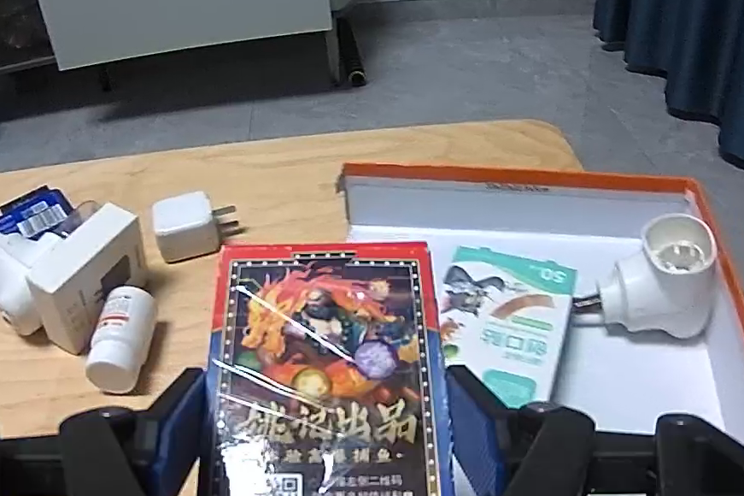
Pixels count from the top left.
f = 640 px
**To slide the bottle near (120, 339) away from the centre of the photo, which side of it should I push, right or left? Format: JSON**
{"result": "right"}

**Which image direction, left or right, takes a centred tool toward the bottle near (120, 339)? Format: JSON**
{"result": "left"}

